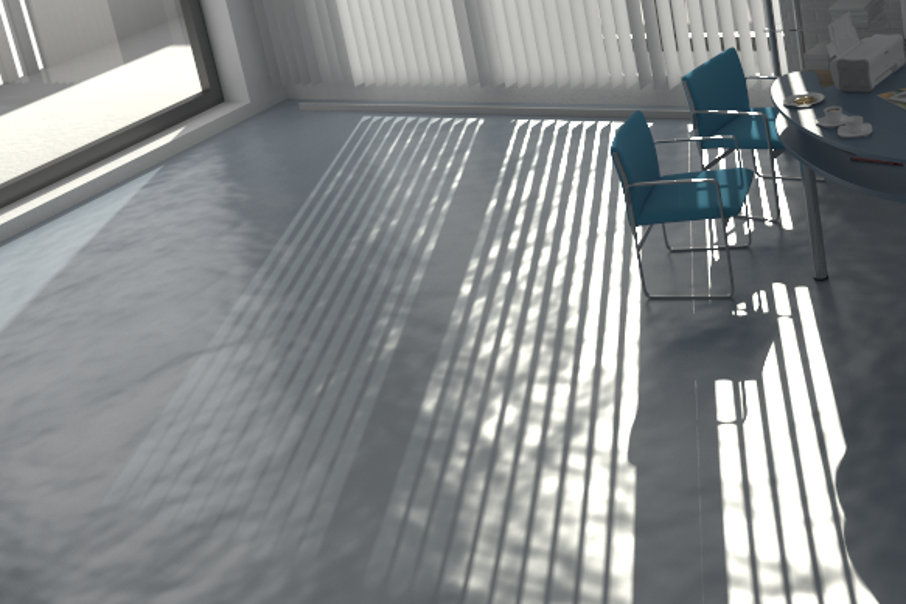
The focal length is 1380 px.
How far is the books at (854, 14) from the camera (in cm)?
720.7
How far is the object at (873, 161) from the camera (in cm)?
499.7
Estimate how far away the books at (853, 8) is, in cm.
719.2
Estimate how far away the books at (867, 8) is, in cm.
720.1
